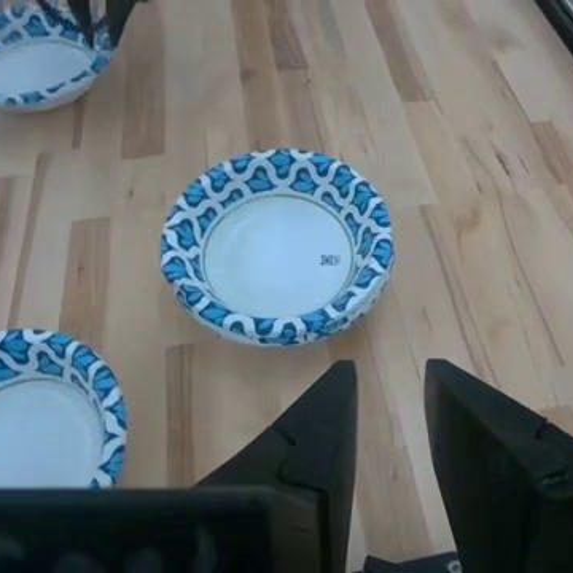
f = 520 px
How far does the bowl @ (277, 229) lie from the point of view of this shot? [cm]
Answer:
46.6 cm.
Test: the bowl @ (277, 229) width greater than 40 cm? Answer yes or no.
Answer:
No.
